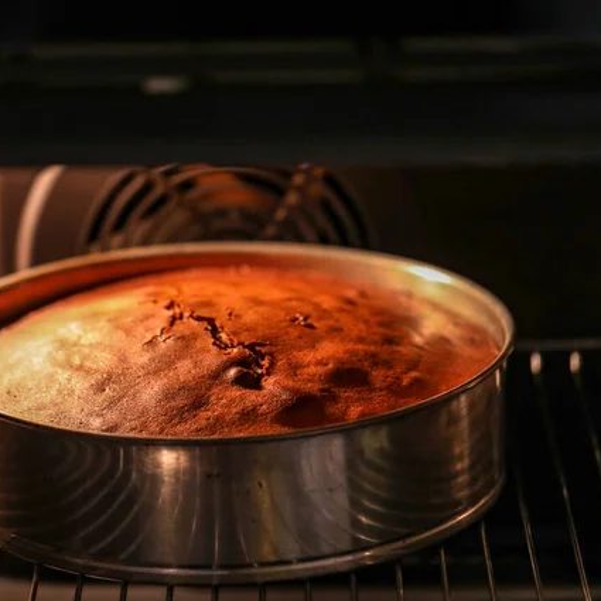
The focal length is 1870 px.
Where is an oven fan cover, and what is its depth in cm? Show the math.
Location: (222, 208)
Endpoints: (92, 208), (358, 208)
Size in the image = 358 - 92 = 266 px
Actual size ≈ 14.4 cm
Depth = focal length · actual size / size in the image = 1870 · 14.4 / 266 = 101.2 cm
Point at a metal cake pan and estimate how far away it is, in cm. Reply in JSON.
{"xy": [219, 477], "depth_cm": 77.7}
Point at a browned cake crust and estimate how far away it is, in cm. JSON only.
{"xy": [225, 355], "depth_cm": 85.4}
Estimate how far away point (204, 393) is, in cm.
83.0
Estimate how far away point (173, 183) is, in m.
1.003
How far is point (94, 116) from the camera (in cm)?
66.1
